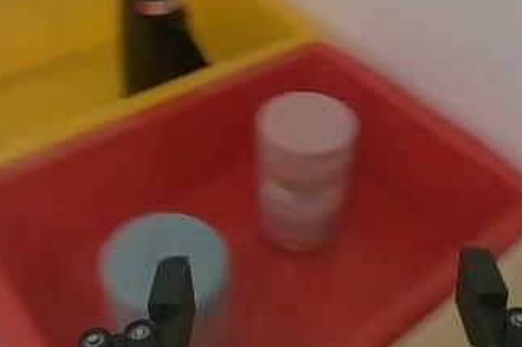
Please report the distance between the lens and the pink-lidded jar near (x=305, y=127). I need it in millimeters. About 316 mm
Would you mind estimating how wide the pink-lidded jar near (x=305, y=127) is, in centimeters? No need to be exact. About 5 cm
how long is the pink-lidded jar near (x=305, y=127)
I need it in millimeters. About 87 mm
